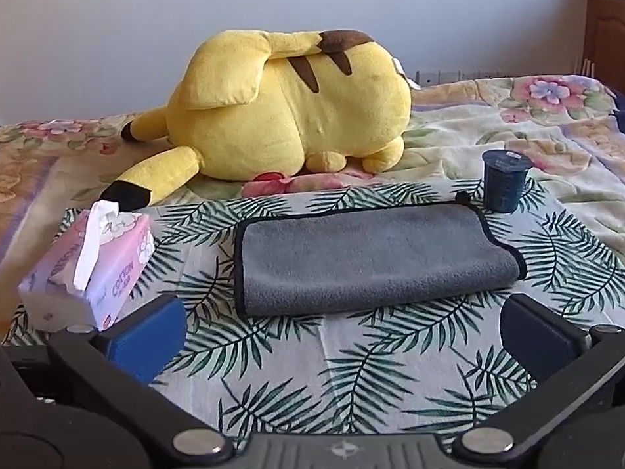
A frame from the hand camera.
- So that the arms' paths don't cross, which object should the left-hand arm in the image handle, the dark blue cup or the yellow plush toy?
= the yellow plush toy
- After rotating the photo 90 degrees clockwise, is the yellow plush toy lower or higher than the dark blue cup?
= higher
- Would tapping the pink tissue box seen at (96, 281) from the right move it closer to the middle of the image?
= no
